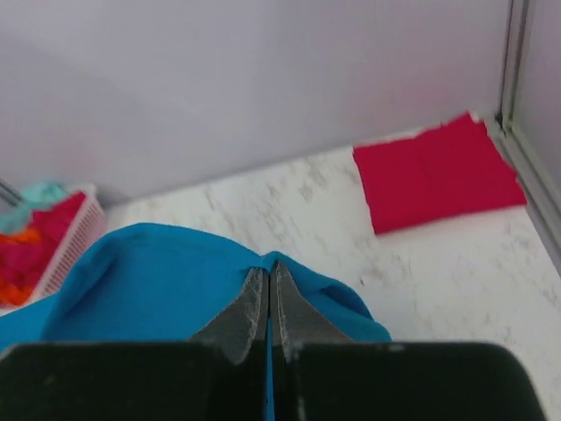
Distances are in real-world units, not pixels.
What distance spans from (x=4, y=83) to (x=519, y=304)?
99.8 centimetres

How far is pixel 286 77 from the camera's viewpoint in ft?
2.432

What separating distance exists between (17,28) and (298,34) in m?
0.504

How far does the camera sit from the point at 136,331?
283 mm

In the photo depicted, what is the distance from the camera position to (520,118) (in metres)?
0.740

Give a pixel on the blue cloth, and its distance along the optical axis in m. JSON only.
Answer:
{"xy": [151, 286], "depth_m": 0.279}

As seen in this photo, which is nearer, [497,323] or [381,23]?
[497,323]

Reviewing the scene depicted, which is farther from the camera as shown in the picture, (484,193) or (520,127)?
(520,127)

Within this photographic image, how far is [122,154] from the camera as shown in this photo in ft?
2.931

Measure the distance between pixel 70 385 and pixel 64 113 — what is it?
3.026 feet

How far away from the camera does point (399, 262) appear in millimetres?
638

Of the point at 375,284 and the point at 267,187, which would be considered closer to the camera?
the point at 375,284

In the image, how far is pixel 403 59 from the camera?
0.712m

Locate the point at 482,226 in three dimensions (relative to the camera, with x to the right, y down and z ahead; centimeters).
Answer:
(33.3, 2.6, 62.6)

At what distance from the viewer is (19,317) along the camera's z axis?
27.8cm

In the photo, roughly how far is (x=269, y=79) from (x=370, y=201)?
1.008 feet

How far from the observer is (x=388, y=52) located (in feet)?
2.299

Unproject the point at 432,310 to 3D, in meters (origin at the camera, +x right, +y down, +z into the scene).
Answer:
(0.228, 0.151, 0.569)
